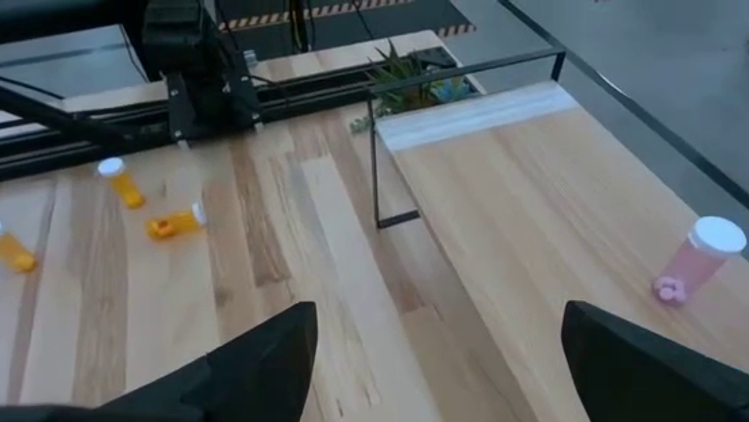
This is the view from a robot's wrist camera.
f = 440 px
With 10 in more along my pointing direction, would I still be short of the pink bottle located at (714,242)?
no
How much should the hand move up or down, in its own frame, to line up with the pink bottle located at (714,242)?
down by 1.0 in
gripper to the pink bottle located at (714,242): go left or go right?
right
